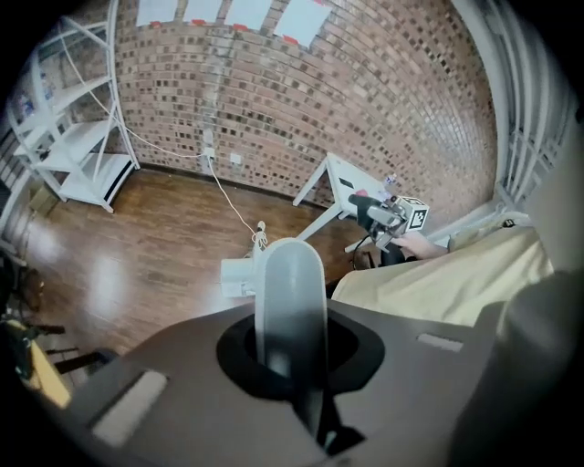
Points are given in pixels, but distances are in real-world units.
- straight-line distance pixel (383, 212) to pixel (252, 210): 1.289 meters
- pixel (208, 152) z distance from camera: 1.005 meters
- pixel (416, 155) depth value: 1.023 meters
